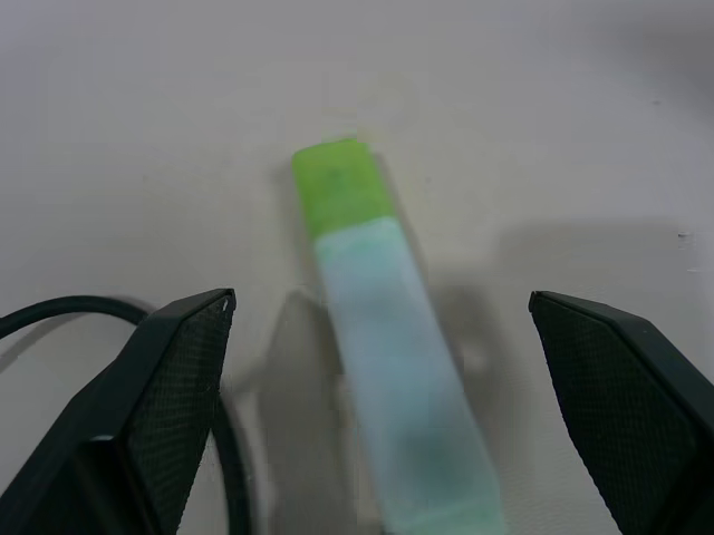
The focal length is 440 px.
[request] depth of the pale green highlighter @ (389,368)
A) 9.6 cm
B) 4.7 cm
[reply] A
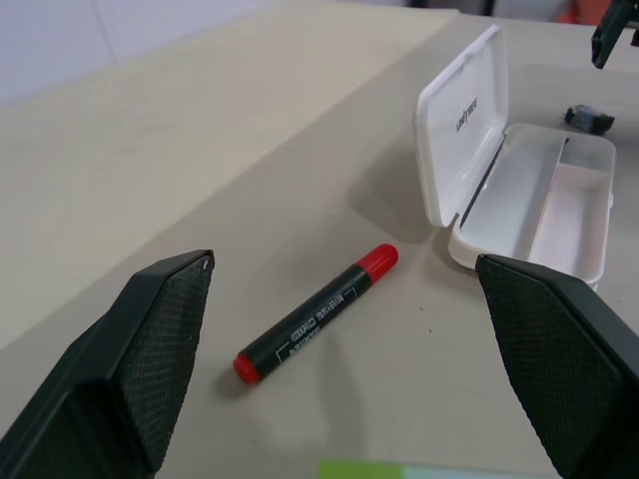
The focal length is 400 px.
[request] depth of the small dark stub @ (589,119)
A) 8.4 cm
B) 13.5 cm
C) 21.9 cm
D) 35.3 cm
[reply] D
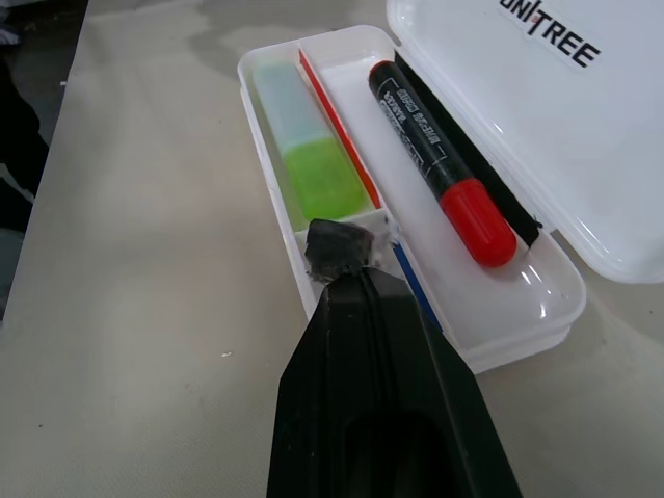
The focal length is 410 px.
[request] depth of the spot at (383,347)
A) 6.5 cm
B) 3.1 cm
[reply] A
